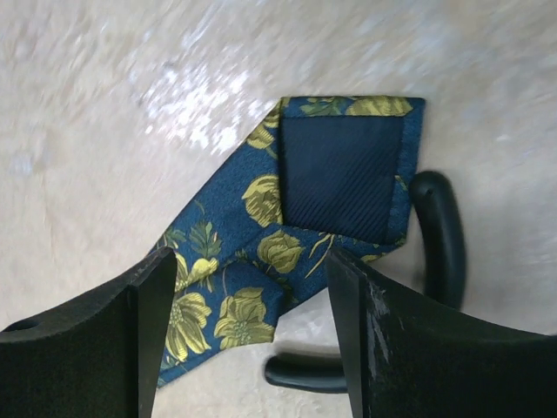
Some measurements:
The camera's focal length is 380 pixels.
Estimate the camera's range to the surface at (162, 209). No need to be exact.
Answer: 7 in
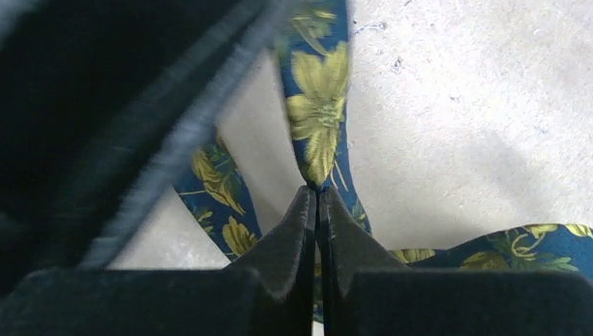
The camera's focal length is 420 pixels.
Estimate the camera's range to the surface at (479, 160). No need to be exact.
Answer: 9 in
